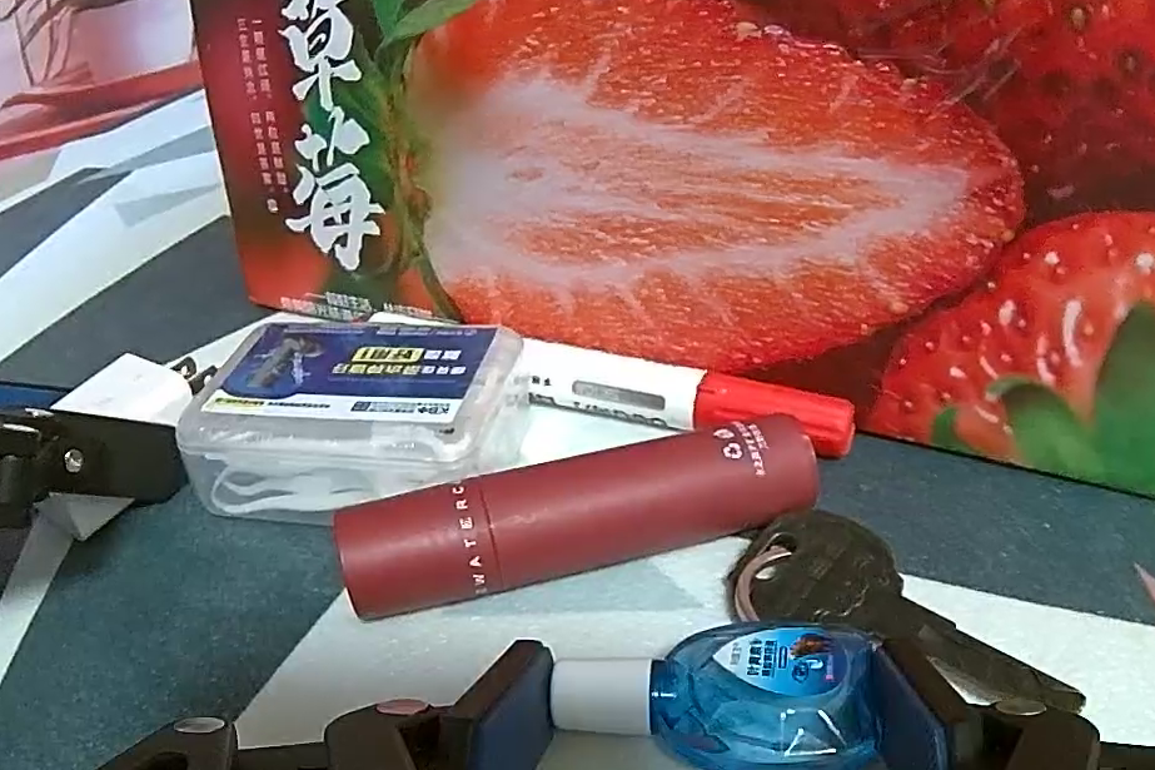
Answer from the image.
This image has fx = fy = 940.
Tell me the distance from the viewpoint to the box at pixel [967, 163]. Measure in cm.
Close to 18.2 centimeters.
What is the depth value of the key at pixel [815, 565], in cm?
Roughly 18.4 centimeters.
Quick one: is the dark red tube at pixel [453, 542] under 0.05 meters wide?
yes
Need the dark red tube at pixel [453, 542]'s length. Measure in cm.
I make the dark red tube at pixel [453, 542] about 9.8 centimeters.
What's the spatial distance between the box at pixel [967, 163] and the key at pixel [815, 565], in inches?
They're about 3.5 inches apart.
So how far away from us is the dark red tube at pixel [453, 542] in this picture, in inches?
Around 6.9 inches.
